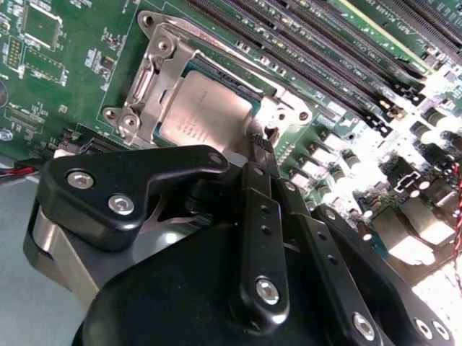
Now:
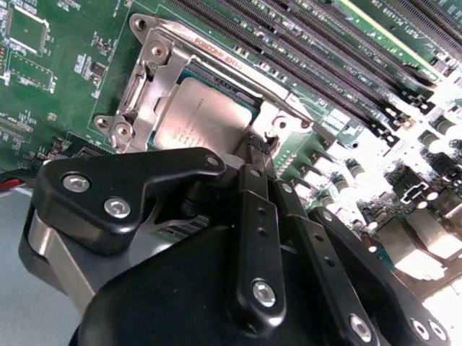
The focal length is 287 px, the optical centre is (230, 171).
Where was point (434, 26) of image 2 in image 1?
[424, 22]
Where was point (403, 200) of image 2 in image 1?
[396, 189]
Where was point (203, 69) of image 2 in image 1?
[206, 63]
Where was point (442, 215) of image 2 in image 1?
[434, 204]
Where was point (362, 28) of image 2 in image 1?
[356, 24]
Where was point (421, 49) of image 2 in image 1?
[413, 44]
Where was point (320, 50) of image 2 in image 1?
[317, 45]
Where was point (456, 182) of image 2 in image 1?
[446, 170]
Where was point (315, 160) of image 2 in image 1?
[312, 151]
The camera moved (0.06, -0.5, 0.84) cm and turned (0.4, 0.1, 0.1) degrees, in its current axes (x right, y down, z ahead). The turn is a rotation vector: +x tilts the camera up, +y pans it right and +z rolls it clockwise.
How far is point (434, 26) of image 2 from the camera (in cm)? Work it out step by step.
Match in image 1: (424, 22)
Lens distortion: small
Corrected for the turn = (424, 22) rotated by (-0.4, -0.1, -0.1) degrees = (422, 24)
Shift in x = 422 − 434 = -12 px
Pixels from centre = 422 − 230 = 192 px
Depth = (focal length × move right − pixels from centre × move ahead) / shift = (287 × 0.06 − 192 × 0.84) / (-12) = (17.22 − 161.28) / (-12) = -144.06 / (-12) = 12.0 cm
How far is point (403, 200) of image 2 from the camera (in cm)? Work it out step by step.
Match in image 1: (396, 189)
Lens distortion: small
Corrected for the turn = (396, 189) rotated by (-0.4, -0.1, -0.1) degrees = (395, 191)
Shift in y = 191 − 200 = -9 px, too small to triangulate
Depth ≈ 16.2 cm
